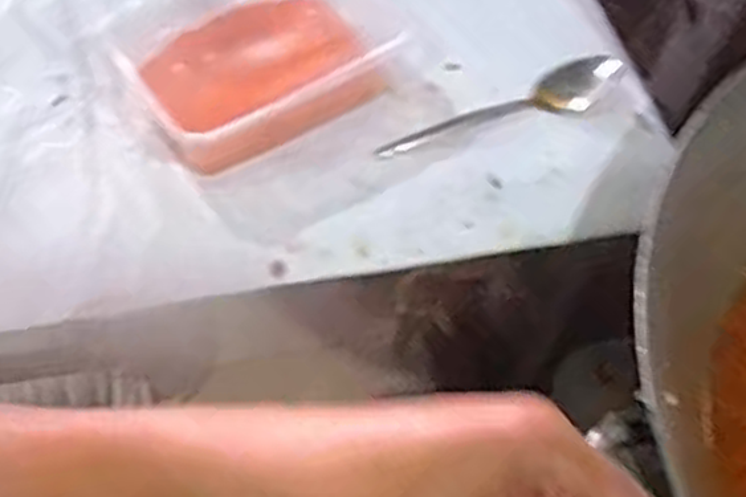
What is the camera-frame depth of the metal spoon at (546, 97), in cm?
57.9
